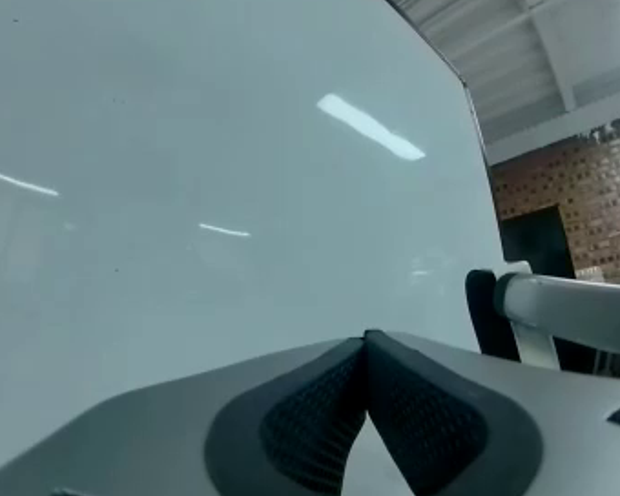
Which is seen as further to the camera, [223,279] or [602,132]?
[602,132]

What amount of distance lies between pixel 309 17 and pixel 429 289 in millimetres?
290

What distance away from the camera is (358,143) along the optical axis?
8.70 inches

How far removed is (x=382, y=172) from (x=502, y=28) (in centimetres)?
166.3

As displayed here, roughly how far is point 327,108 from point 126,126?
14.5 centimetres

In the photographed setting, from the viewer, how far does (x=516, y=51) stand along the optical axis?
4.156ft

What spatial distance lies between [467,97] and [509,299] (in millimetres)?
555

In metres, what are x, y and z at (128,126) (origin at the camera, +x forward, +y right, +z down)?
(0.118, -0.090, -0.055)

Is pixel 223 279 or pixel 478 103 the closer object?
pixel 223 279

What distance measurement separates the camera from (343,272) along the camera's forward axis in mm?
189

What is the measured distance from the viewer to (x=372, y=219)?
0.217 metres

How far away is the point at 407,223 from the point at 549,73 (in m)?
2.439

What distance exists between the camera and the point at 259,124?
164mm

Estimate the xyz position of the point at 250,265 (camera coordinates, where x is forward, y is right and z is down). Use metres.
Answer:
(0.150, -0.032, 0.009)

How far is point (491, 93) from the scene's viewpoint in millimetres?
1717

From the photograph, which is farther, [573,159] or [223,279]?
[573,159]

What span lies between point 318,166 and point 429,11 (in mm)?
1753

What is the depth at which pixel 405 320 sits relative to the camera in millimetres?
224

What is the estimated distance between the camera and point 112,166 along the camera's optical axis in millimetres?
113

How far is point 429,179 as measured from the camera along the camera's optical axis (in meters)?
0.292

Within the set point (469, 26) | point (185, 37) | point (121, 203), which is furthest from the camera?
point (469, 26)

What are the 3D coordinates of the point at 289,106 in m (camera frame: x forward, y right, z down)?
(0.180, -0.017, -0.099)

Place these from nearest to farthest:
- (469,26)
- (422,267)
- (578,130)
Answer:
1. (422,267)
2. (469,26)
3. (578,130)
